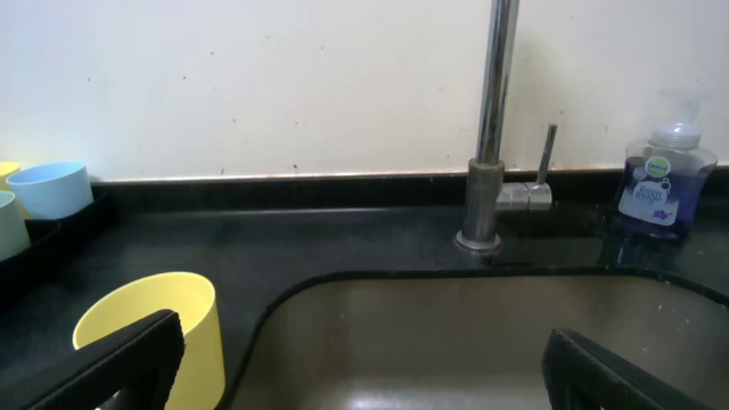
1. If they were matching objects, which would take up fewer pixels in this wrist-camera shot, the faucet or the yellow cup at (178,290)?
The faucet.
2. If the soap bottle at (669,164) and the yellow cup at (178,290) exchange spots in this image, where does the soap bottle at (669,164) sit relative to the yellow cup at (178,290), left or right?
Left.
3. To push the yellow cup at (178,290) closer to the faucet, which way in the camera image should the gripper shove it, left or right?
Right.
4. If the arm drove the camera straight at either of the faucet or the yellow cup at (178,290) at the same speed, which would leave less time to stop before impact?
The yellow cup.
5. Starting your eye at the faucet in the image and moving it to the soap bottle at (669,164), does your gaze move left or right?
Right.
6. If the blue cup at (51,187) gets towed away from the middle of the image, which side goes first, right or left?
Left.
